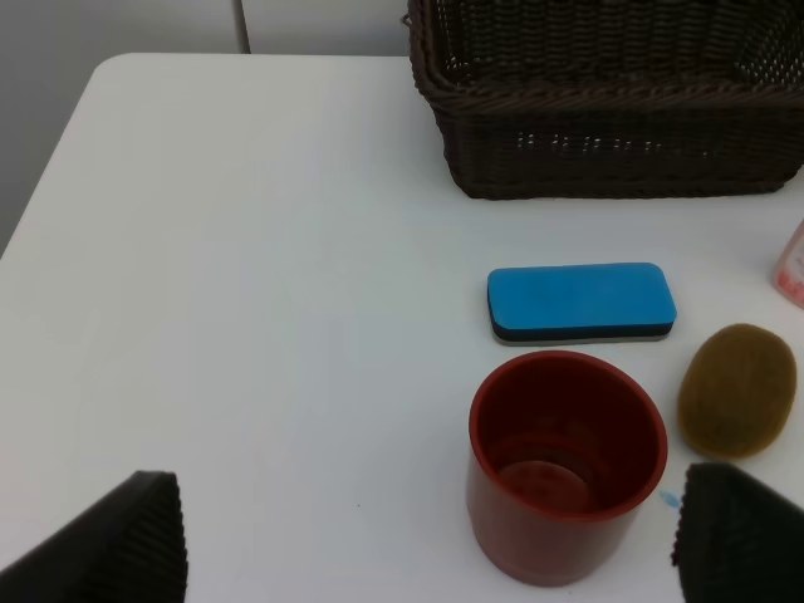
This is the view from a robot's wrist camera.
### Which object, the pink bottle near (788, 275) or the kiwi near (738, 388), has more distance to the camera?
The pink bottle.

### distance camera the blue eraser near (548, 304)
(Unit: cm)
47.8 cm.

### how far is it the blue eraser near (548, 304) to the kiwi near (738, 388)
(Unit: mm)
120 mm.

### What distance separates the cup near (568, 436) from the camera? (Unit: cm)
40.3 cm.

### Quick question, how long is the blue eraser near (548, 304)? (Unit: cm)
11.4 cm.

